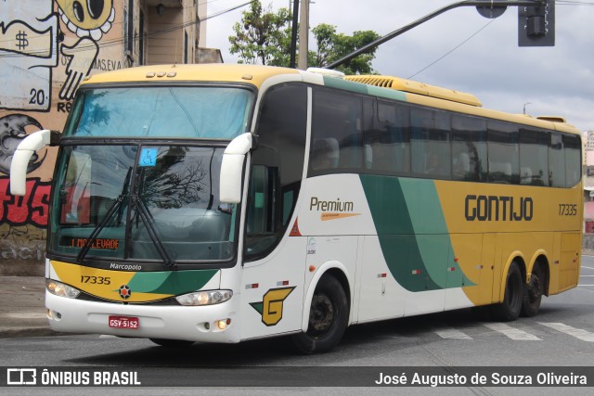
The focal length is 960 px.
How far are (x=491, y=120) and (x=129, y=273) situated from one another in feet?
27.2

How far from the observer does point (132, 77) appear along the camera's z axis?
10.9m

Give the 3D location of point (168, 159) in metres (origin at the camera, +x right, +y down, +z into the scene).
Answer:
(-1.36, -0.41, 10.17)

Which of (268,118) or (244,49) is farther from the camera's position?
(244,49)

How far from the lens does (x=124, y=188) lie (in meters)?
10.1

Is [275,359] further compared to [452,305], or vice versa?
[452,305]

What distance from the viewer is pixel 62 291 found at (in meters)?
10.4

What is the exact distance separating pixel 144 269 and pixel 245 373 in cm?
150

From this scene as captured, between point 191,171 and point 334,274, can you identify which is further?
point 334,274

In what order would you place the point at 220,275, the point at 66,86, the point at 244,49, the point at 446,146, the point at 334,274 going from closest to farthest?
the point at 220,275 → the point at 334,274 → the point at 446,146 → the point at 66,86 → the point at 244,49

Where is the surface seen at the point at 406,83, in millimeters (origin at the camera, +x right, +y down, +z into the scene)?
(1612, -1701, 14180)

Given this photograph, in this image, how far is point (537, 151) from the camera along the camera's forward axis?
1767cm

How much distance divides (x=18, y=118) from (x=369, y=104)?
1127cm

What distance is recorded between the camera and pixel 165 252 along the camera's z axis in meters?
9.88

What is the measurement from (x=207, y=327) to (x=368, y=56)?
39.1 m

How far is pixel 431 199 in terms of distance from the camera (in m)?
14.2

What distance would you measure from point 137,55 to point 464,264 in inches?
490

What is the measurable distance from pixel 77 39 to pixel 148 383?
14.4 m

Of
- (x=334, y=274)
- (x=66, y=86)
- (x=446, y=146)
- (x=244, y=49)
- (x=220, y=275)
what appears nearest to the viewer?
(x=220, y=275)

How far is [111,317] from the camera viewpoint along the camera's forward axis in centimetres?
1004

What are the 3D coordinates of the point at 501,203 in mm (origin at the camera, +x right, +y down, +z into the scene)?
(3480, 95, 16312)

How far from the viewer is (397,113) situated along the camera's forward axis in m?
13.5

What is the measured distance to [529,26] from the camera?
19516 mm
